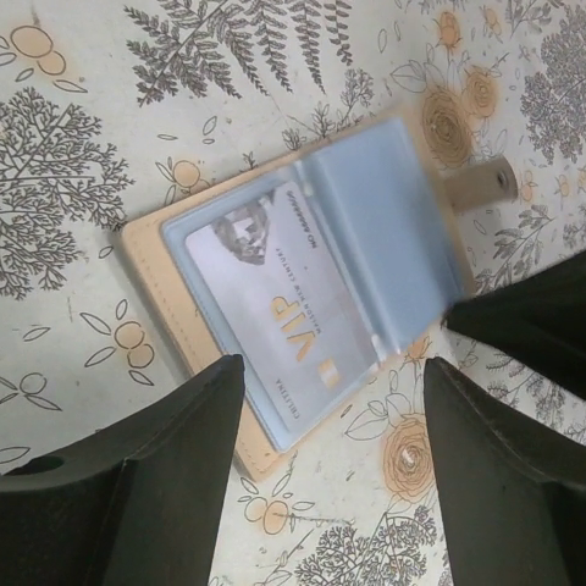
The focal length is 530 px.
Prompt: What's the distance between the gripper's fingertips and the card holder at pixel (322, 164) in millimeters?
Response: Roughly 105 millimeters.

